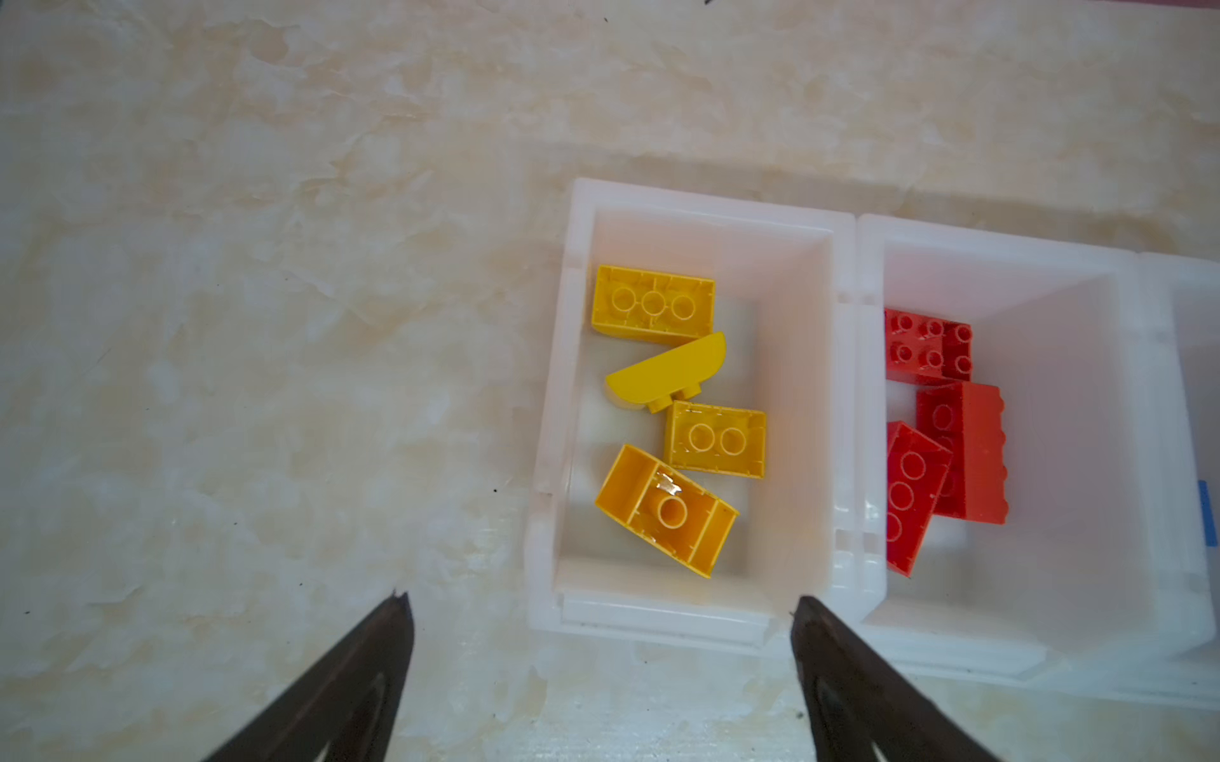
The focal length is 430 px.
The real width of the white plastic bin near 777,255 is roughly 12.5 centimetres.
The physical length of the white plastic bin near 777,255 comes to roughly 18.4 centimetres.
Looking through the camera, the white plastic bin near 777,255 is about 20.3 centimetres away.
